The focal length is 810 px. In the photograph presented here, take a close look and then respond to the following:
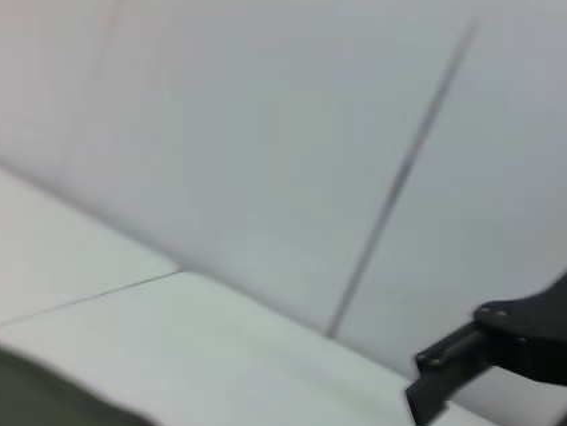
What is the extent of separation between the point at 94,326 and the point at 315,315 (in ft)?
0.941

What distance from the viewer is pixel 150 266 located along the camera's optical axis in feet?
2.885

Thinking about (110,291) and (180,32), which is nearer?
(110,291)

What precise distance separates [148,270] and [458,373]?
47.0 cm

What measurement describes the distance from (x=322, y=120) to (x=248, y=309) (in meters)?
0.215

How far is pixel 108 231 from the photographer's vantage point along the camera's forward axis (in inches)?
37.02

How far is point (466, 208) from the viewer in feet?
2.728

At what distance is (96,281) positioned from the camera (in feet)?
2.555

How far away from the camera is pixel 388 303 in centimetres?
86.3

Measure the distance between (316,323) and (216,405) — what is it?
0.275 meters

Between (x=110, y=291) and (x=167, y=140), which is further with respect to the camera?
(x=167, y=140)

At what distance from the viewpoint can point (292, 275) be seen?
35.21 inches

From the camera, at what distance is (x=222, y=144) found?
0.908m

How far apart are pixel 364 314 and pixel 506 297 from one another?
0.474 feet

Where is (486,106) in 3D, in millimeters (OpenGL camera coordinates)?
(197, 104, -817)

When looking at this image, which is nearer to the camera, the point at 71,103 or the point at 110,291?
the point at 110,291

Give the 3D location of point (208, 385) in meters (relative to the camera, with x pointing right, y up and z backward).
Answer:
(-0.061, -0.141, -0.658)

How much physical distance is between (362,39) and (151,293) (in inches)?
13.22

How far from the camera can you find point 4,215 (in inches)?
33.61

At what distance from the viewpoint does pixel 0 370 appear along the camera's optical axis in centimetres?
55.2

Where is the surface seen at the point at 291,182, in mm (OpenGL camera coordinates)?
(9, 33, -886)
